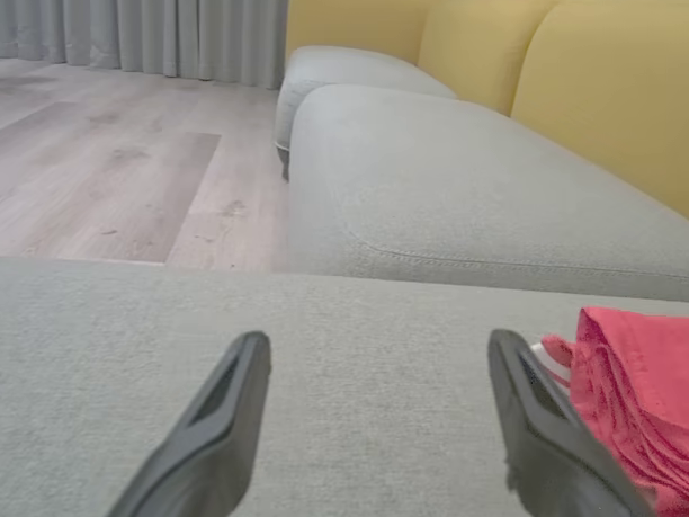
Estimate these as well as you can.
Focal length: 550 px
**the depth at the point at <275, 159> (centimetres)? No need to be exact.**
~207 centimetres

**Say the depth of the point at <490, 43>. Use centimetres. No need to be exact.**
~176 centimetres

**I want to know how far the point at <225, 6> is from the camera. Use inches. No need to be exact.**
~133 inches

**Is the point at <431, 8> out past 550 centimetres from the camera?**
no

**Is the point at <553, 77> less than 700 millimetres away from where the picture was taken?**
no

